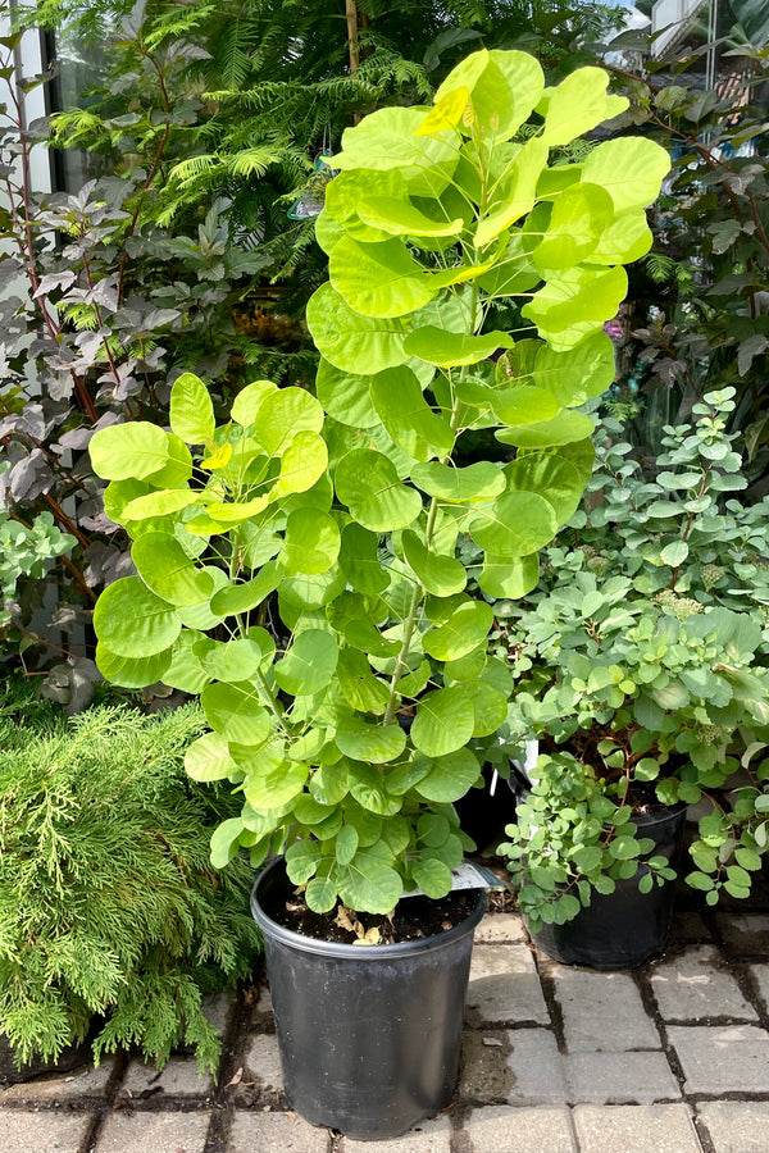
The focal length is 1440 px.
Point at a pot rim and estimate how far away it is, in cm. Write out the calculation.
Pixel: (356, 949)
Endpoints: (254, 919), (472, 932)
Size in the image = √((472 - 254)² + (932 - 919)²) = 218 px
Physical size ≈ 23.5 cm
Depth = focal length · physical size / size in the image = 1440 · 23.5 / 218 = 155.2 cm
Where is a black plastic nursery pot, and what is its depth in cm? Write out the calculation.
Pixel: (367, 1020)
Endpoints: (272, 866), (423, 1117)
Size in the image = √((423 - 272)² + (1117 - 866)²) = 293 px
Physical size ≈ 32.4 cm
Depth = focal length · physical size / size in the image = 1440 · 32.4 / 293 = 159.2 cm
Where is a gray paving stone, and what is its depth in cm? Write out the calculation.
Pixel: (620, 1078)
Endpoints: (568, 1076), (677, 1081)
Size in the image = √((677 - 568)² + (1081 - 1076)²) = 109 px
Physical size ≈ 12.9 cm
Depth = focal length · physical size / size in the image = 1440 · 12.9 / 109 = 170.4 cm
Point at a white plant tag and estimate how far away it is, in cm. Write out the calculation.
Pixel: (467, 879)
Endpoints: (401, 893), (495, 874)
Size in the image = √((495 - 401)² + (893 - 874)²) = 96 px
Physical size ≈ 10.9 cm
Depth = focal length · physical size / size in the image = 1440 · 10.9 / 96 = 163.5 cm
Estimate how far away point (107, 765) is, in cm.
175.8
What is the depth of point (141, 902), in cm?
168.6
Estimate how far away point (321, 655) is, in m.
1.429
